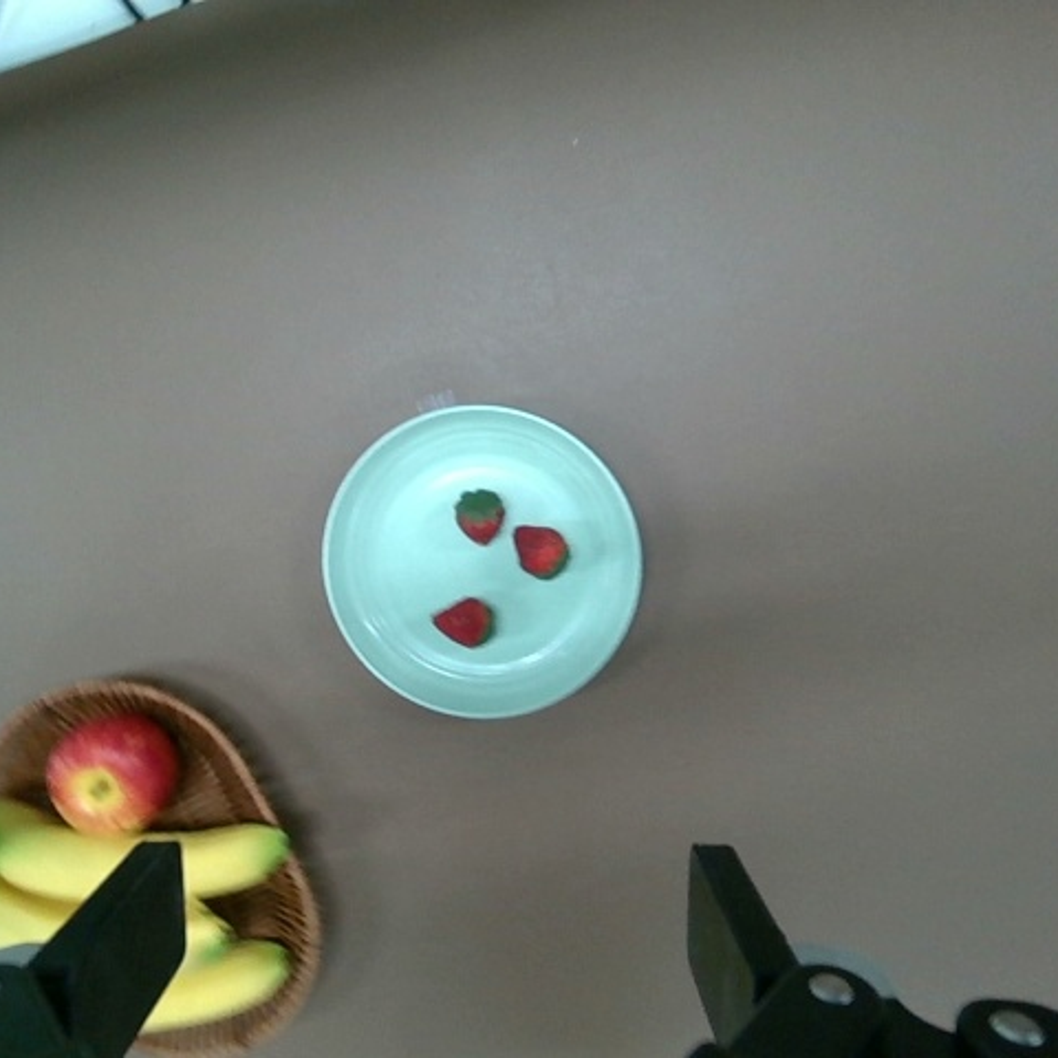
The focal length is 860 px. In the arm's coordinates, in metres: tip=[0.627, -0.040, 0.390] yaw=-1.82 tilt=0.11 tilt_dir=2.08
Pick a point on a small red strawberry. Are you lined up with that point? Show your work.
Small red strawberry: at (543, 552)
Spot straight below the gripper: (527, 539)
Gap right in the picture ≈ 0.009 m
Gap up in the picture ≈ -0.007 m
Picture right, in the arm's axes = (cos(yaw), sin(yaw)) = (cos(-1.82), sin(-1.82)) = (-0.247, -0.969)
Picture up, in the arm's axes = (-sin(yaw), cos(yaw)) = (0.969, -0.247)
Move = gap right × picture right + gap up × picture up = 0.009 × (-0.247, -0.969) + (-0.007) × (0.969, -0.247) = (-0.009, -0.007) m
Target = tip + move = (0.627, -0.040) + (-0.009, -0.007) = (0.618, -0.047) m
Length of the move = √((-0.009)² + (-0.007)²) = 0.011 m
Lined up (within 0.02 m)? 0.011 < 0.02, so yes
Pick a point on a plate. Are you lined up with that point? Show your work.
Plate: at (395, 556)
Spot straight below the gripper: (527, 539)
Gap right in the picture ≈ -0.086 m
Gap up in the picture ≈ -0.012 m
Picture right, in the arm's axes = (cos(yaw), sin(yaw)) = (cos(-1.82), sin(-1.82)) = (-0.247, -0.969)
Picture up, in the arm's axes = (-sin(yaw), cos(yaw)) = (0.969, -0.247)
Move = gap right × picture right + gap up × picture up = -0.086 × (-0.247, -0.969) + (-0.012) × (0.969, -0.247) = (0.010, 0.086) m
Target = tip + move = (0.627, -0.040) + (0.010, 0.086) = (0.637, 0.046) m
Length of the move = √(0.010² + 0.086²) = 0.087 m
Lined up (within 0.02 m)? 0.087 ≥ 0.02, so no
